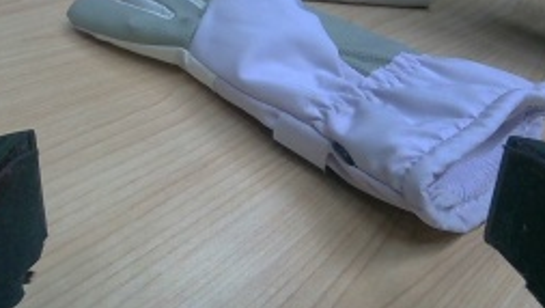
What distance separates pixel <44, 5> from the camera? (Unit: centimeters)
Roughly 29.2 cm.
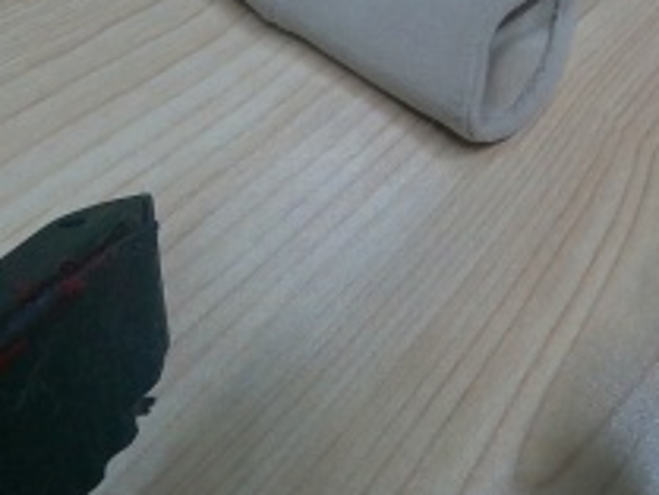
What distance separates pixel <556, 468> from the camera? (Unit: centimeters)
Roughly 10.8 cm.
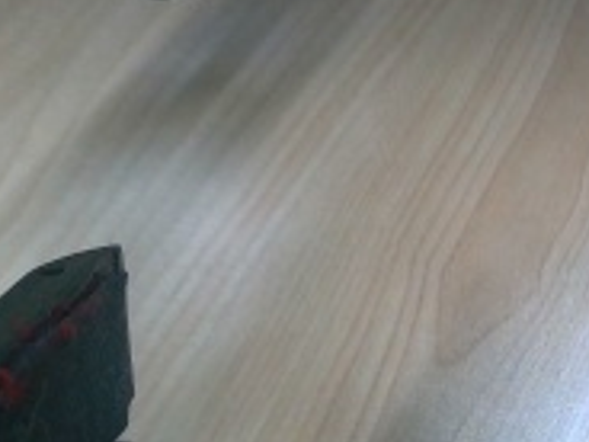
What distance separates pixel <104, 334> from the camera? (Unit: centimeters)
Roughly 8.9 cm.
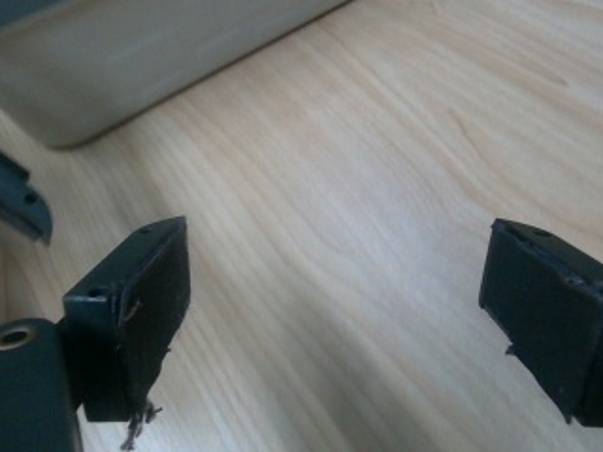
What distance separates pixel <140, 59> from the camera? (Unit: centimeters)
Roughly 21.3 cm.
